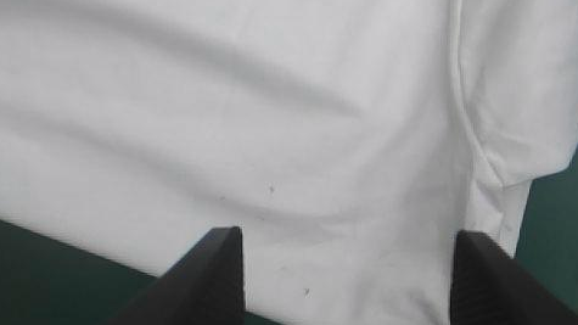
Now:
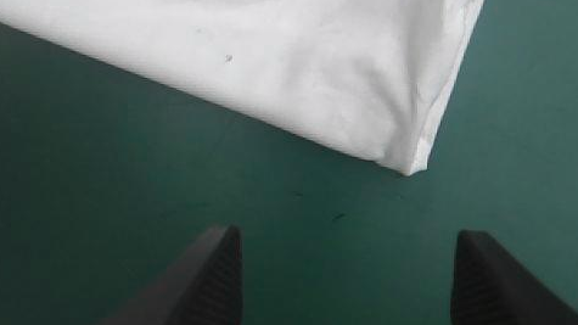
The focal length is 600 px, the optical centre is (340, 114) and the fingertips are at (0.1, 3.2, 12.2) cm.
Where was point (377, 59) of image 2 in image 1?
[427, 290]
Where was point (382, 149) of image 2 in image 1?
out of view
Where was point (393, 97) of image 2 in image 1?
out of view
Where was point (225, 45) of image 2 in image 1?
[304, 280]
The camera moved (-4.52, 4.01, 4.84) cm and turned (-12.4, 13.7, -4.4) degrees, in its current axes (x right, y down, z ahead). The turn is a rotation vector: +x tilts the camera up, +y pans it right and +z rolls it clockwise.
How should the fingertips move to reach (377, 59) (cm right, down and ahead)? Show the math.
In image 1: (427, 290)
Lens distortion: small
Corrected for the turn = (427, 290) rotated by (12.4, -13.7, 4.4) degrees = (273, 155)
Parallax in x = 273 − 377 = -104 px
Pixels from centre = 273 − 340 = -67 px
Depth = (focal length × move right − pixels from centre × move ahead) / parallax = (600 × (-4.52) − (-67) × 4.84) / (-104) = (-2712 − (-324.28)) / (-104) = -2387.72 / (-104) = 23.0 cm
Right of the camera = (x − centre x) × depth / focal length = (377 − 340) × 23.0 / 600 = 1.4 cm
Down from the camera = (y − centre y) × depth / focal length = (59 − 114) × 23.0 / 600 = -2.1 cm
Offset = (right, down, depth) − fingertips = (1.4, -2.1, 23.0) − (0.1, 3.2, 12.2) = (1.3, -5.3, 10.8) cm
Is that point where the fingertips would close? no
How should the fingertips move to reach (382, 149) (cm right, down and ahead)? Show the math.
In image 1: out of view, so can't triangulate
Depth by eye ≈ 24.1 cm
Right of the camera = (x − centre x) × depth / focal length = (382 − 340) × 24.1 / 600 = 1.7 cm
Down from the camera = (y − centre y) × depth / focal length = (149 − 114) × 24.1 / 600 = 1.4 cm
Offset = (right, down, depth) − fingertips = (1.7, 1.4, 24.1) − (0.1, 3.2, 12.2) = (1.6, -1.8, 11.9) cm
Is that point where the fingertips would close? no
